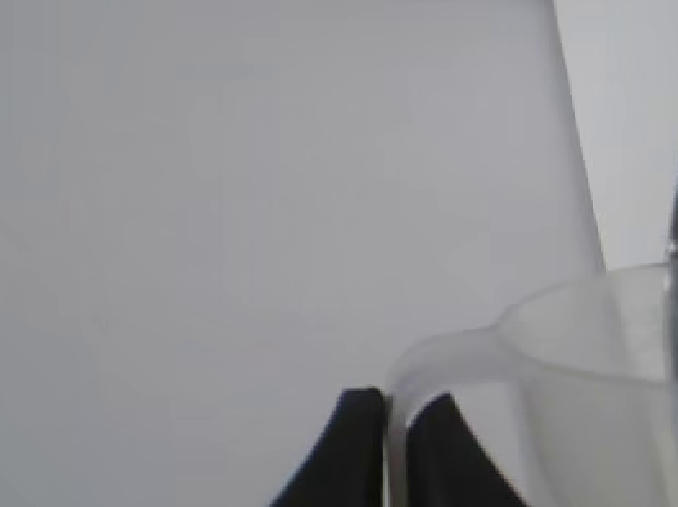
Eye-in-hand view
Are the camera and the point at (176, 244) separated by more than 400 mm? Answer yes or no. Yes
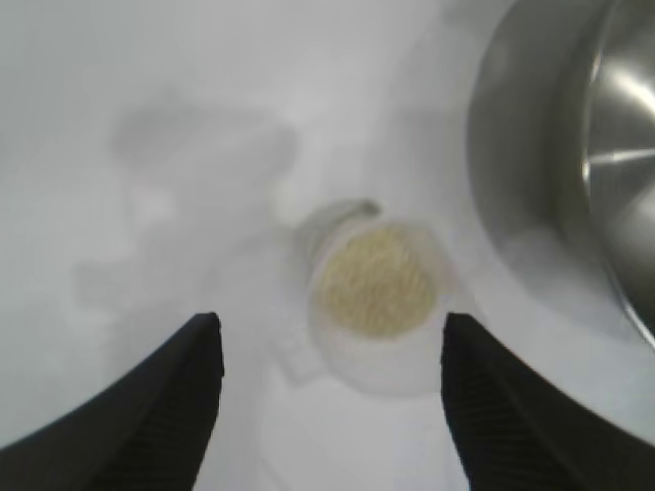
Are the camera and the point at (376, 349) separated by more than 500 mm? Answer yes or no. No
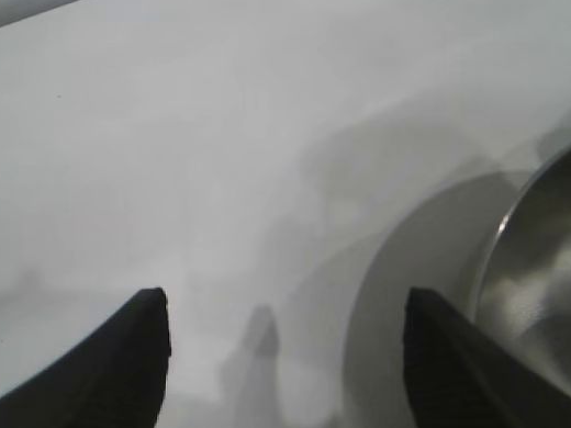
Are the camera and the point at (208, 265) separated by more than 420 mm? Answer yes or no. No
